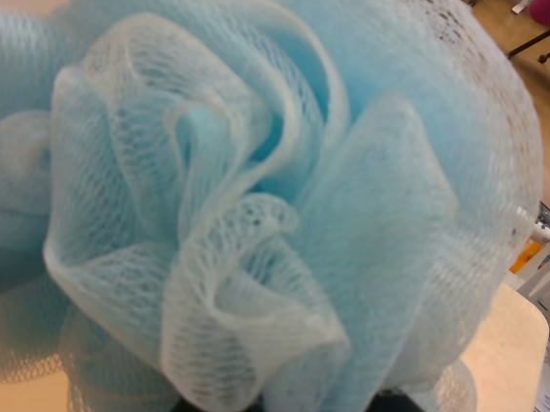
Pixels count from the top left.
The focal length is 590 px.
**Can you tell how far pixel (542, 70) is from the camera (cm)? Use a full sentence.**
Relative to the camera, pixel (542, 70) sits at a depth of 336.4 cm.

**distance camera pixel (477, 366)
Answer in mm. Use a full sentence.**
Seen from the camera, pixel (477, 366) lies at a depth of 595 mm.

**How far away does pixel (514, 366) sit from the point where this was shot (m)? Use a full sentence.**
Pixel (514, 366) lies at roughly 0.619 m from the camera.

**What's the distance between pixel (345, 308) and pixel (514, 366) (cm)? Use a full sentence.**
Measured in 3D, the distance from pixel (345, 308) to pixel (514, 366) is 60.6 cm.

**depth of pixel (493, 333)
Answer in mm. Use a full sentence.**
Seen from the camera, pixel (493, 333) lies at a depth of 641 mm.

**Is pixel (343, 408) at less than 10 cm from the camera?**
Yes.

